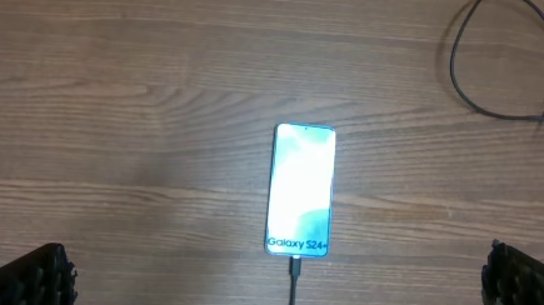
**Question:** Next: overall length of the phone. Round it. Tell me briefly.
**Answer:** Estimated 16 cm.

